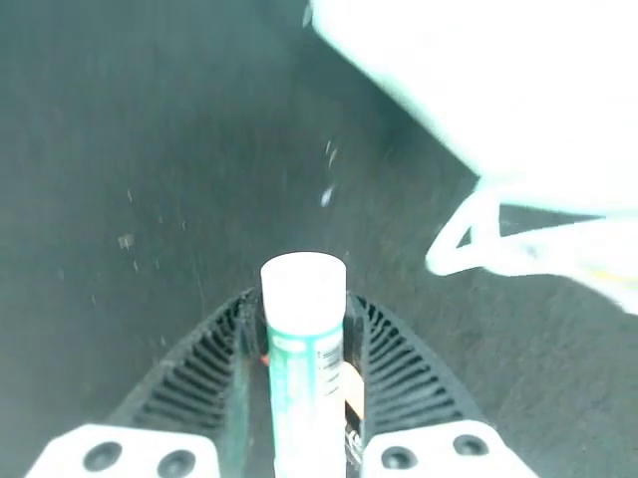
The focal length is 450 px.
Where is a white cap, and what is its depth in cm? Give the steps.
Pixel: (302, 283)
Endpoints: (263, 293), (345, 293)
Apparent span = 345 - 263 = 82 px
Real span ≈ 2.2 cm
Depth = focal length · real span / apparent span = 450 · 2.2 / 82 = 12.1 cm
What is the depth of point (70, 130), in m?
0.20
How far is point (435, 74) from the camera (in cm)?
22.4
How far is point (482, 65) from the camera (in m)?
0.23
